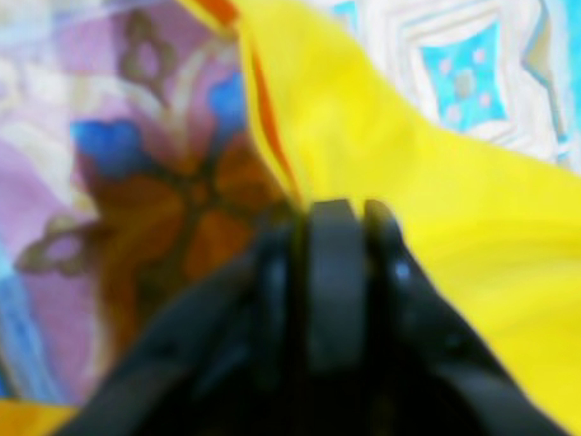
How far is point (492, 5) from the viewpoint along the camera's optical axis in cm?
21.7

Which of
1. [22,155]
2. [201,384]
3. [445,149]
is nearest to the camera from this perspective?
[201,384]

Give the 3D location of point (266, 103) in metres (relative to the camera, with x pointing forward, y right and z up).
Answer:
(0.163, -0.005, 0.026)

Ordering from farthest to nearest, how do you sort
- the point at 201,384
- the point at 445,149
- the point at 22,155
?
the point at 445,149 → the point at 22,155 → the point at 201,384

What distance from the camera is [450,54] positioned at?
20.8cm

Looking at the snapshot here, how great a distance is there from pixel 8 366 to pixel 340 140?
0.09 metres

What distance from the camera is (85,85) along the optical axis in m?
0.15

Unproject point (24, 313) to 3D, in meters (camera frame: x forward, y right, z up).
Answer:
(0.145, -0.055, -0.020)

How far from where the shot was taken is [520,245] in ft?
0.69

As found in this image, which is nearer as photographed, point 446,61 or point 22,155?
point 22,155

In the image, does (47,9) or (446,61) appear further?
(446,61)

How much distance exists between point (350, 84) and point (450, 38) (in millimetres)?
52

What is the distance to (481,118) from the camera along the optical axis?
0.21 m

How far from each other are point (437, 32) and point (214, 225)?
0.09m

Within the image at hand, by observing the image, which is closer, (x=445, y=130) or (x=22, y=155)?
(x=22, y=155)

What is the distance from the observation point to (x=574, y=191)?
0.23m

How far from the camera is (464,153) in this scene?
20.2cm

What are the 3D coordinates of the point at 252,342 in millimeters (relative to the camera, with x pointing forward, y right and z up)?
(92, -5, -17)

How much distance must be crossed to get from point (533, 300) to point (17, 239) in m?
0.15

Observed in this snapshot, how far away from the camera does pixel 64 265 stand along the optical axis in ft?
0.49

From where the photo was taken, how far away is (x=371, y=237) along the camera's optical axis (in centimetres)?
10.4

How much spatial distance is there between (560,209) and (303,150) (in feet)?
0.33

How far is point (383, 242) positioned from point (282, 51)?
0.07 m
